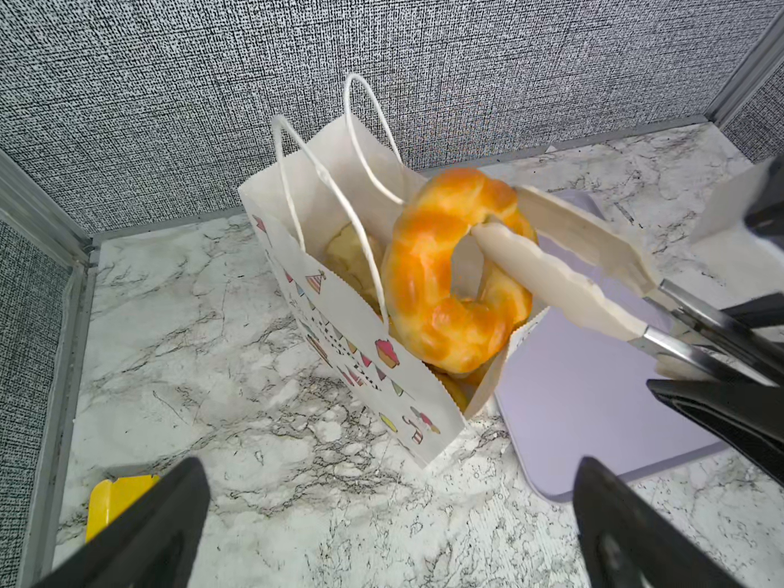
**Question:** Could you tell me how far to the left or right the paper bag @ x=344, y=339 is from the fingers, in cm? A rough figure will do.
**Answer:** 3 centimetres left

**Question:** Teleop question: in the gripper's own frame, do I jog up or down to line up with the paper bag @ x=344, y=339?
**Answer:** down

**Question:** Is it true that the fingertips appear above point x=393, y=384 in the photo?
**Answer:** no

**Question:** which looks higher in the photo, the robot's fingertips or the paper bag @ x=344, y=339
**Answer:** the paper bag @ x=344, y=339

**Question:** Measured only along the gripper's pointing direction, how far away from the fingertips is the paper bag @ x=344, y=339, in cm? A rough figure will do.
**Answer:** 17 centimetres

